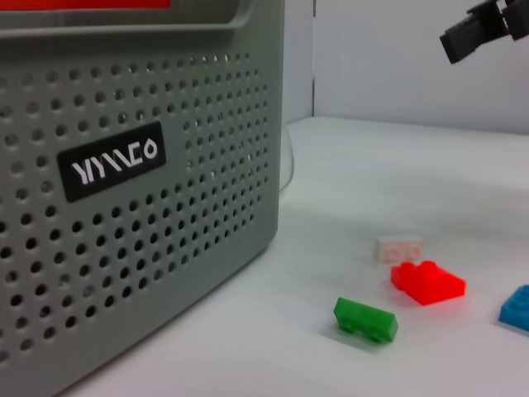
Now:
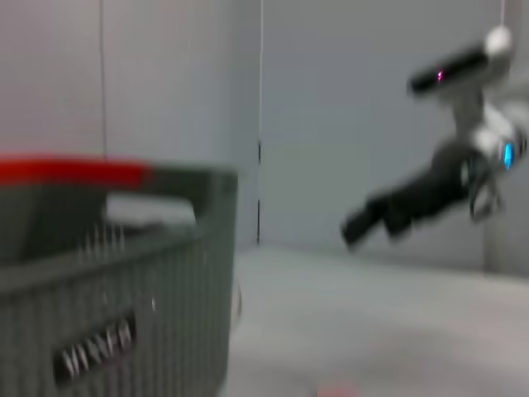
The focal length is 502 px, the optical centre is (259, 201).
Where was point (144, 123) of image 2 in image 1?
out of view
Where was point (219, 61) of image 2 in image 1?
out of view
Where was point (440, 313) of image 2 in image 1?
[522, 171]
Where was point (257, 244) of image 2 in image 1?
[311, 117]
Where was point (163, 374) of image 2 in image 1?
[199, 198]
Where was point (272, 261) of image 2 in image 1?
[327, 129]
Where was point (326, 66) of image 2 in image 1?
out of view
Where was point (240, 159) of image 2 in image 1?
[293, 12]
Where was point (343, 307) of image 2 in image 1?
[408, 166]
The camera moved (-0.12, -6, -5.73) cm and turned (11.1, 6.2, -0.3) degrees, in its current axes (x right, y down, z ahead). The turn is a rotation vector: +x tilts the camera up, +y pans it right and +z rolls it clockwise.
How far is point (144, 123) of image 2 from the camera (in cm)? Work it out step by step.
Same point in image 1: out of view, so can't triangulate
Estimated depth ≈ 65.6 cm
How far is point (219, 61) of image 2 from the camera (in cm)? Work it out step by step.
Same point in image 1: out of view, so can't triangulate
Estimated depth ≈ 79.4 cm
